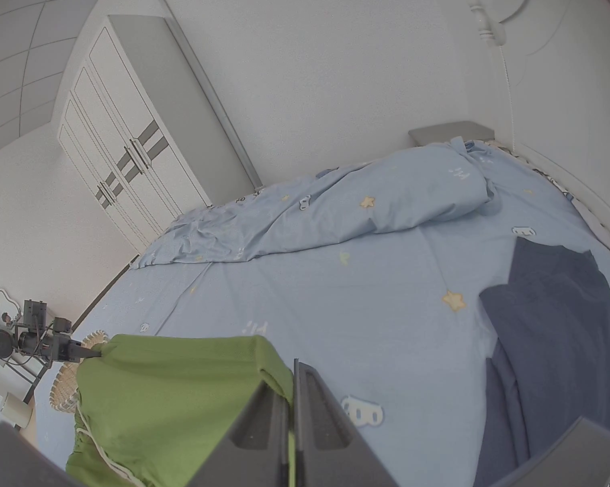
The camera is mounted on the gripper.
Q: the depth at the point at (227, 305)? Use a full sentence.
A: The photo places the point at (227, 305) at a depth of 17.0 inches.
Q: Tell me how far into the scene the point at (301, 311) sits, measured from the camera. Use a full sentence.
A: The range from the camera to the point at (301, 311) is 13.8 inches.
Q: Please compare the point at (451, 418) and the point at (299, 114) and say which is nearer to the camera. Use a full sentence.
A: For the point at (451, 418) versus the point at (299, 114), closer to the camera is the point at (451, 418).
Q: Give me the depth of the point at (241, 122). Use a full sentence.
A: From the lens, the point at (241, 122) is about 54.3 inches away.
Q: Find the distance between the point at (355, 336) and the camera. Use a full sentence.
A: The point at (355, 336) appears at a camera distance of 10.9 inches.
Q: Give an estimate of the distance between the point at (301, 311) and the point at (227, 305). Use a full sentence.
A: The vector from the point at (301, 311) to the point at (227, 305) has a length of 7.4 inches.
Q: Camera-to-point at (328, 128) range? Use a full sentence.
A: Relative to the camera, the point at (328, 128) sits at a depth of 50.2 inches.
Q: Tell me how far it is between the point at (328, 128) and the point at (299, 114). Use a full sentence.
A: distance from the point at (328, 128) to the point at (299, 114) is roughly 8.2 inches
